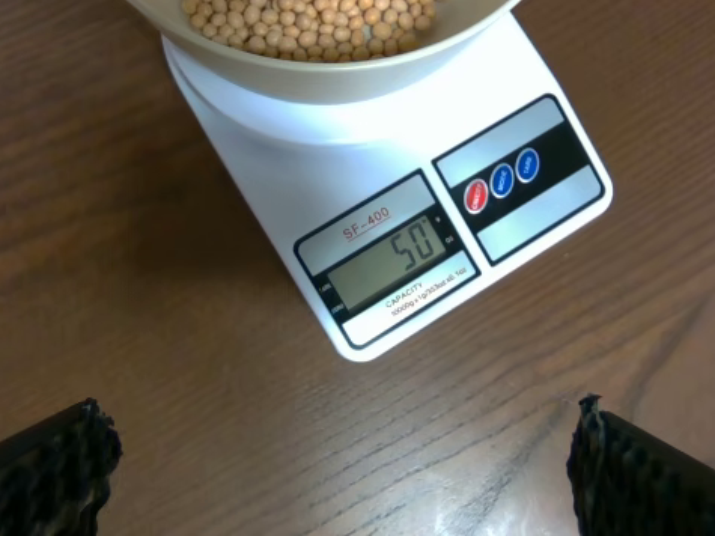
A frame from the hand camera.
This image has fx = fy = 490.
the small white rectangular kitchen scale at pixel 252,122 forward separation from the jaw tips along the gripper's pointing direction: 13.6cm
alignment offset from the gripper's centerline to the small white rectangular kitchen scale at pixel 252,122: 3.9cm left and 3.6cm up
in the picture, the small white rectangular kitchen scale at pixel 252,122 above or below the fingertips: above
